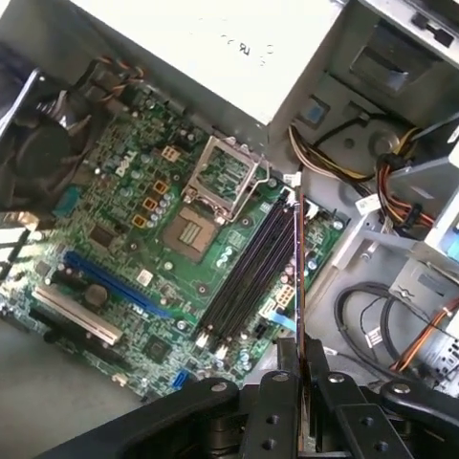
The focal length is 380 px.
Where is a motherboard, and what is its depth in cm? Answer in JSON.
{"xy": [157, 276], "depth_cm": 35.1}
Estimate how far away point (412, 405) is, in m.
0.100
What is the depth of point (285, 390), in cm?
10.8
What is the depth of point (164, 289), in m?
0.352
